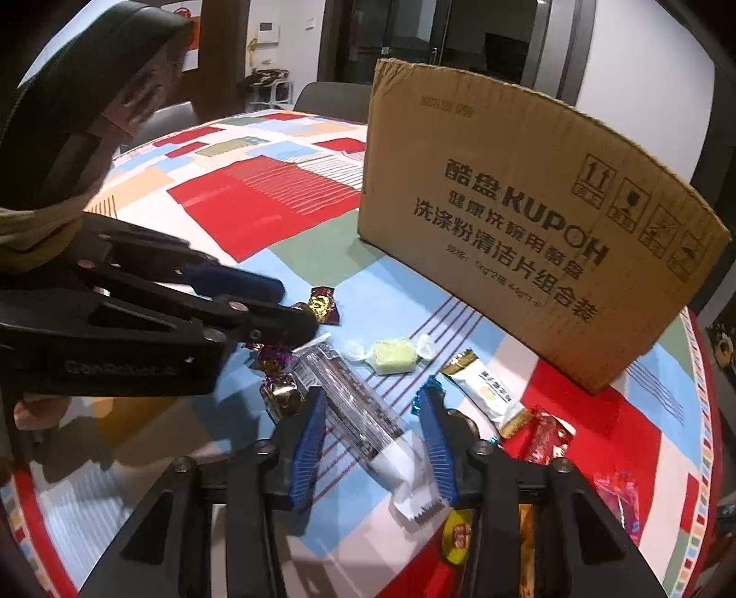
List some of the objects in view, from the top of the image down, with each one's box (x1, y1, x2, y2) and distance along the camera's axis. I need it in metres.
cardboard box: [358, 59, 730, 391]; 0.122 m
black chair: [294, 82, 372, 123]; 0.668 m
pale green wrapped candy: [366, 338, 417, 375]; 0.153 m
purple gold wrapped candy: [257, 346, 304, 422]; 0.121 m
white gold candy packet: [440, 349, 532, 438]; 0.134 m
red wrapped candy: [523, 411, 575, 465]; 0.117 m
yellow wrapped candy: [442, 509, 473, 565]; 0.091 m

